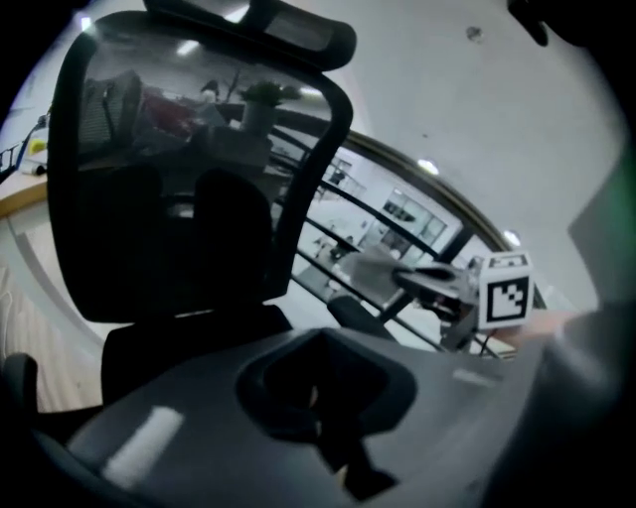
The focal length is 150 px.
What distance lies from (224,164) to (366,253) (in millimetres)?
267

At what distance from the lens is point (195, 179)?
0.529ft

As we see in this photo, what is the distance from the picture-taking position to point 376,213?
0.55 m

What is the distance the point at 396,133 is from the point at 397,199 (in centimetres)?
247.7

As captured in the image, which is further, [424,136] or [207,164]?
[424,136]

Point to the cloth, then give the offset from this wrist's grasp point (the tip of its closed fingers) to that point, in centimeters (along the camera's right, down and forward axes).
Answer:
(374, 265), offset (8.7, -3.3, 13.7)

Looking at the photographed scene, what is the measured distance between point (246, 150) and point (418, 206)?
6.27 m

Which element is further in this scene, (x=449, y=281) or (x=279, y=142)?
(x=279, y=142)

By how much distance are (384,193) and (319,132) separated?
589.9cm

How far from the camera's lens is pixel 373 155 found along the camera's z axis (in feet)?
1.53

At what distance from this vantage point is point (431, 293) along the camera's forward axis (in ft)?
0.55

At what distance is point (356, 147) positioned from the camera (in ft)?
1.58

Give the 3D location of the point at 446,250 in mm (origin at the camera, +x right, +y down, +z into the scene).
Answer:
(487, -12, 467)

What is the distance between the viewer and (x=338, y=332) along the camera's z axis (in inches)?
3.81

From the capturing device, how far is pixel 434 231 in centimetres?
487.5

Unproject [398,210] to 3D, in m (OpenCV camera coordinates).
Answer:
(3.071, -1.643, 5.198)

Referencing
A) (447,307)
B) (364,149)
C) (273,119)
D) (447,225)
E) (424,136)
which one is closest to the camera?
(447,307)

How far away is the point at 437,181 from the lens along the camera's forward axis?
0.40m
